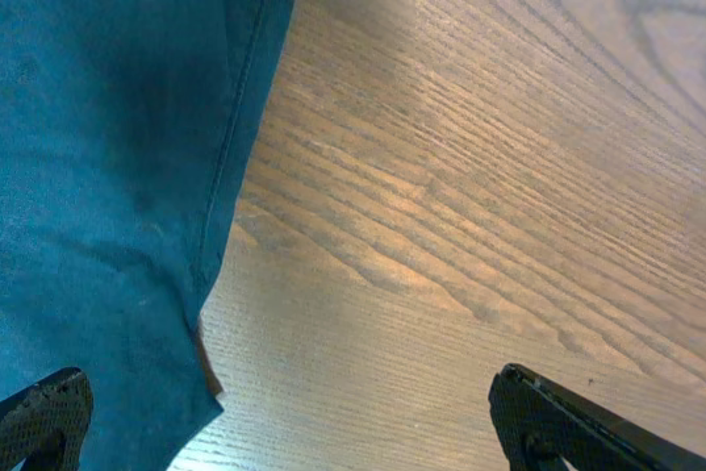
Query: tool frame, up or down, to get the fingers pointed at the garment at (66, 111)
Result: up
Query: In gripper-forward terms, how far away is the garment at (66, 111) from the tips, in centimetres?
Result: approximately 10.6cm
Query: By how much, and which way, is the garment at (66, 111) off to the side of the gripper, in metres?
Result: 0.091m left
